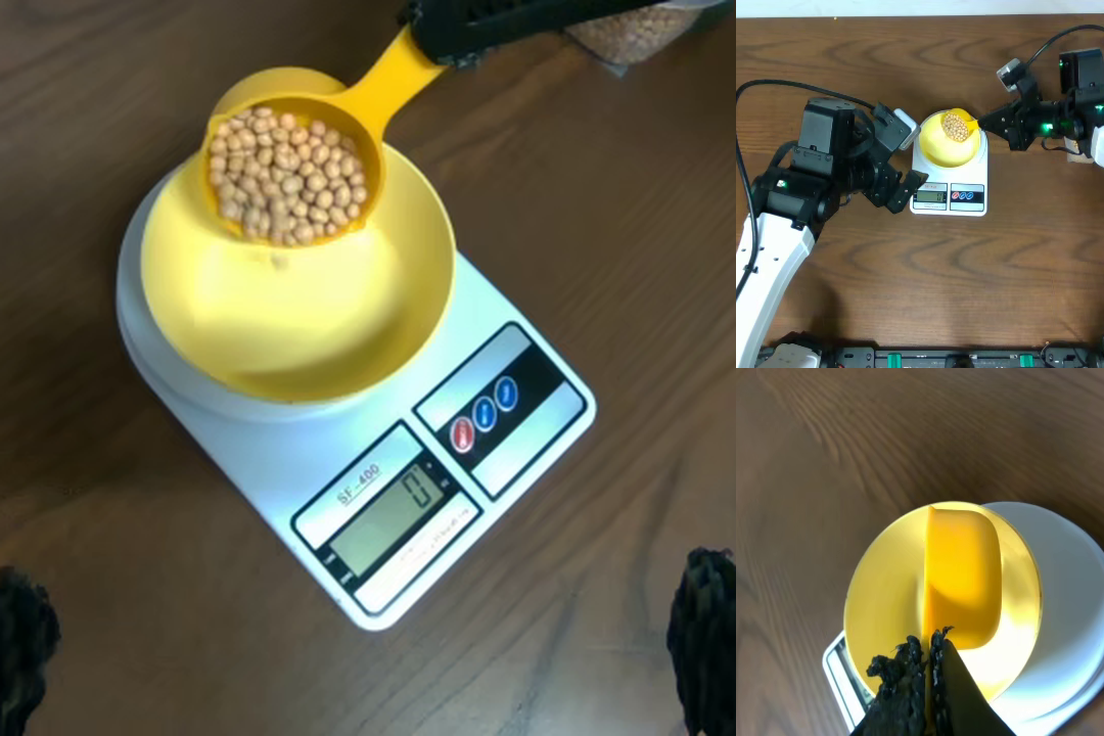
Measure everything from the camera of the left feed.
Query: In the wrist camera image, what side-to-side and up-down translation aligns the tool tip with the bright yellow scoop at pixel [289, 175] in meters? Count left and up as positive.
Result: (0.025, 0.031)
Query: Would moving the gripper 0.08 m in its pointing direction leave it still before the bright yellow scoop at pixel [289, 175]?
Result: Yes.
